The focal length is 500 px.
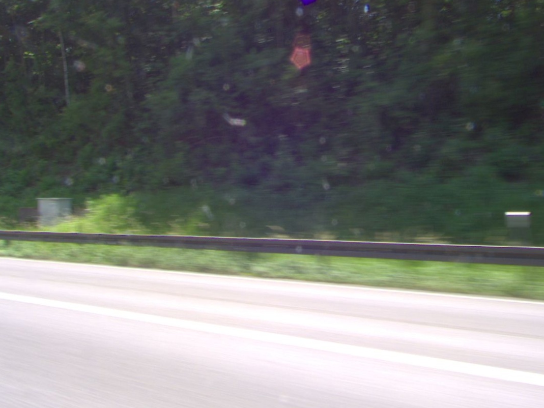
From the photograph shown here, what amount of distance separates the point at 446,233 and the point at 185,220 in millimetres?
8174

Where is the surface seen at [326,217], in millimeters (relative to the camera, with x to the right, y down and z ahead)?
(1556, 364, 14162)

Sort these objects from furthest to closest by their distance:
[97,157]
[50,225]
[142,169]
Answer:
[97,157]
[142,169]
[50,225]

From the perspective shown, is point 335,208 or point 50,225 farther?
point 50,225

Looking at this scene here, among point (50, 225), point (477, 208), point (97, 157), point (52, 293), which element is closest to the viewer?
point (52, 293)

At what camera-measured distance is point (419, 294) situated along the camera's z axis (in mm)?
8327

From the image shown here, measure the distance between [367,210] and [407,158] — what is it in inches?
123

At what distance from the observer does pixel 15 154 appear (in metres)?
31.3

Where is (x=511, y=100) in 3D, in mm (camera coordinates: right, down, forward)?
(7328, -3054, 15126)

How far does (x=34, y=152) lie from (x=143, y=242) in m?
21.1

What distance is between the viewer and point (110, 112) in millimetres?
28069

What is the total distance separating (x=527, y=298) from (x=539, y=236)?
3473 mm

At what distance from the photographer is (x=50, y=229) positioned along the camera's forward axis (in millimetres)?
16972

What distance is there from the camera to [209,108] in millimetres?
21520

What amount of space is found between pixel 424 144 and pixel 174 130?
1209 cm

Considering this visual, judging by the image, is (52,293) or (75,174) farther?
(75,174)

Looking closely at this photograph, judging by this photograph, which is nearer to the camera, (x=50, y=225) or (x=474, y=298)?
(x=474, y=298)

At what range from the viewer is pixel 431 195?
13049 millimetres

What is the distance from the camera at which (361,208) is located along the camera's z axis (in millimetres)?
13971

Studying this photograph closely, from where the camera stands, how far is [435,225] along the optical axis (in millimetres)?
12216

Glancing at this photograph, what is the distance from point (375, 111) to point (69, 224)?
11440 millimetres

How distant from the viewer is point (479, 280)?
8.54 meters

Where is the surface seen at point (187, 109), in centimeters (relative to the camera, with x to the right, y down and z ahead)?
(-388, -419, 2313)
